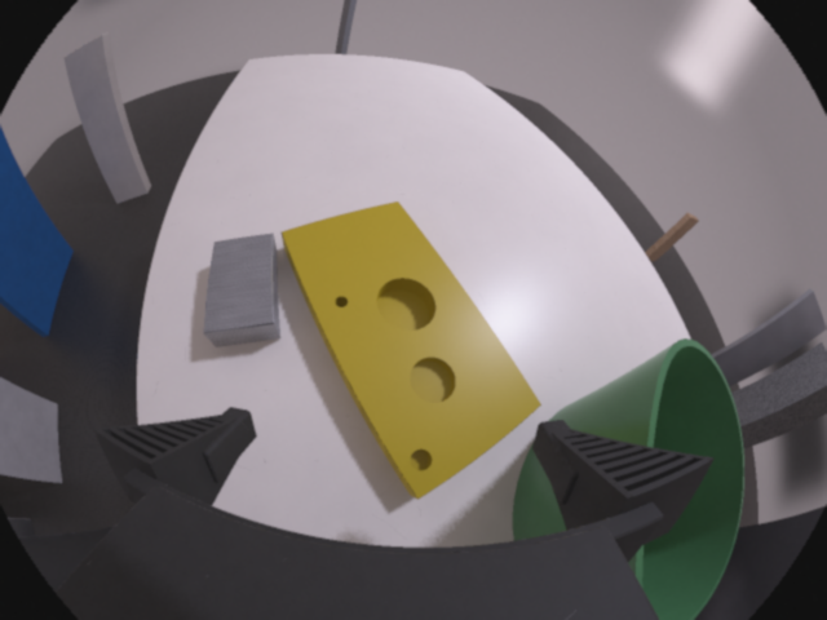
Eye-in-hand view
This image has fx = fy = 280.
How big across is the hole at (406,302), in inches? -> 1.5
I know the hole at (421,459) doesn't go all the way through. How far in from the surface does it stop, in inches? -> 0.3
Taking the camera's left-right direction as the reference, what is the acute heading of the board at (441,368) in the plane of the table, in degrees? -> 58
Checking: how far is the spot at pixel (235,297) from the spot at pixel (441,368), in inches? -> 5.1
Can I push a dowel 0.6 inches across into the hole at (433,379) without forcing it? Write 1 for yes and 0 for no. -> 1
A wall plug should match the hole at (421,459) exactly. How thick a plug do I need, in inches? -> 0.5
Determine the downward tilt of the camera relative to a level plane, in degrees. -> 58
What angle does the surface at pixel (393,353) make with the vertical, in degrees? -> 90
